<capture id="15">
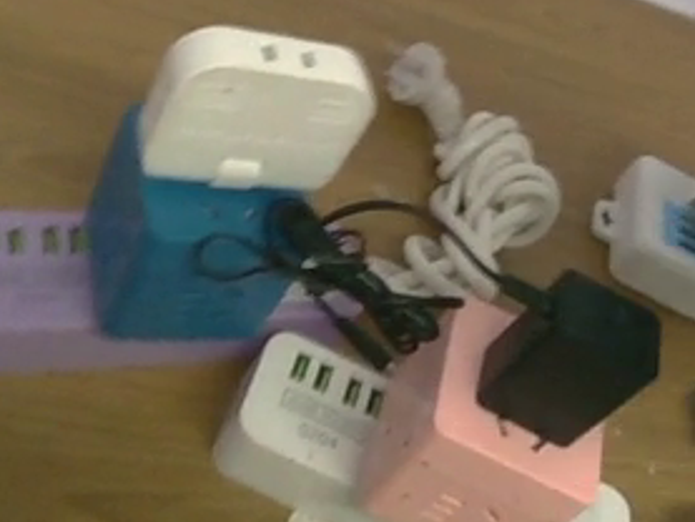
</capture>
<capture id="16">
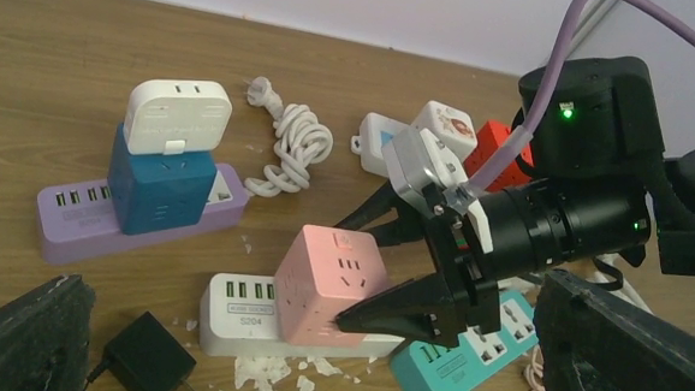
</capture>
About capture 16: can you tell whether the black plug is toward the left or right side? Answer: left
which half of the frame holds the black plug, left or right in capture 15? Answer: right
